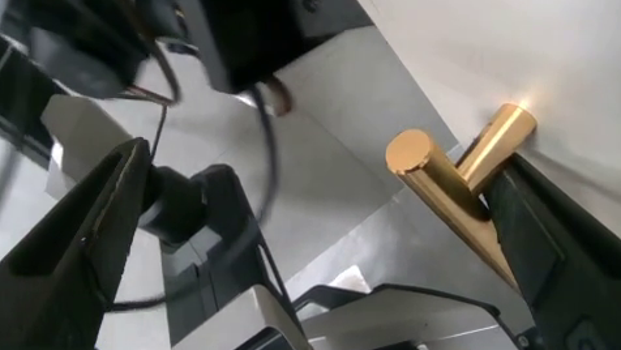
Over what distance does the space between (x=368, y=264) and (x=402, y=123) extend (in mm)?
315

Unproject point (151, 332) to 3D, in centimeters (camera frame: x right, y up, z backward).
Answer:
(-37.2, -36.8, -99.1)

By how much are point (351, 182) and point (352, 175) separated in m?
0.018

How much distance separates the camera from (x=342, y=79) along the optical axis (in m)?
0.695

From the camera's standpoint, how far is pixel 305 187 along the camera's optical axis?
0.851m

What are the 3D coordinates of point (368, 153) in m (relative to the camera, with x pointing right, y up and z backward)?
(0.110, 0.042, -0.836)

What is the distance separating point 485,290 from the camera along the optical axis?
0.772 metres

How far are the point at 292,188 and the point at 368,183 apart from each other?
165 mm

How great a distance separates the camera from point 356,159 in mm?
841

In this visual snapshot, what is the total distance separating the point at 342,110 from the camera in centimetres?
74.1

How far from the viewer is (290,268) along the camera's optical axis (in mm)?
1032

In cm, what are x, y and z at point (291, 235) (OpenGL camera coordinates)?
(-4.3, -13.3, -94.9)

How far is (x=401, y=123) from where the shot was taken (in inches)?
31.79

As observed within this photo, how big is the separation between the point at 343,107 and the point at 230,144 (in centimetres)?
20.4

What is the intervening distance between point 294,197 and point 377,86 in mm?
276

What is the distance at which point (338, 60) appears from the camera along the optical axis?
668 mm

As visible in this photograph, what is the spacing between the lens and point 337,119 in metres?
0.752
